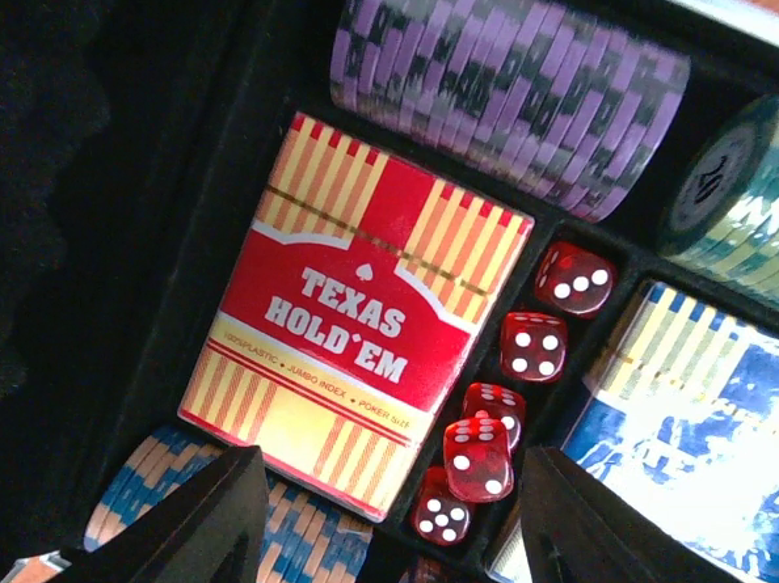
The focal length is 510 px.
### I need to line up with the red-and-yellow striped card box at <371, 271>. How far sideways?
0.6 centimetres left.

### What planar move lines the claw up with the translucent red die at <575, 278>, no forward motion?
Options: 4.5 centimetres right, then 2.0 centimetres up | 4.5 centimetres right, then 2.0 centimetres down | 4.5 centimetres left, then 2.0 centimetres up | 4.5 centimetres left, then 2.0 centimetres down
4.5 centimetres right, then 2.0 centimetres up

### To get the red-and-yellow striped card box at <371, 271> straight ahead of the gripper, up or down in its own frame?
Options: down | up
up

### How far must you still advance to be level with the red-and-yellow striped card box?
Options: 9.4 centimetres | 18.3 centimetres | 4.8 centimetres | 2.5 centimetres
4.8 centimetres

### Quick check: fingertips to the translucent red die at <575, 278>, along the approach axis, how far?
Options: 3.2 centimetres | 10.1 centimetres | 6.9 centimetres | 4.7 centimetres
4.7 centimetres

